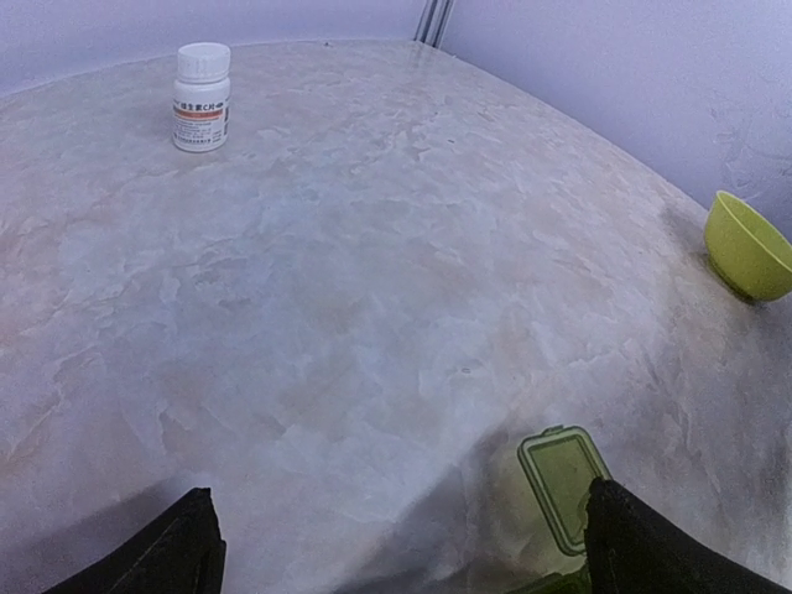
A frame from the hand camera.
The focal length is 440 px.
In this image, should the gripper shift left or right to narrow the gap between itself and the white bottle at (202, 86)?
Left

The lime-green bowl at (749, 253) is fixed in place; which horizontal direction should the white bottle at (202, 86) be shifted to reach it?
Right

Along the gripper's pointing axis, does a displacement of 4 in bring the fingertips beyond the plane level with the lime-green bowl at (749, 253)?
Nope

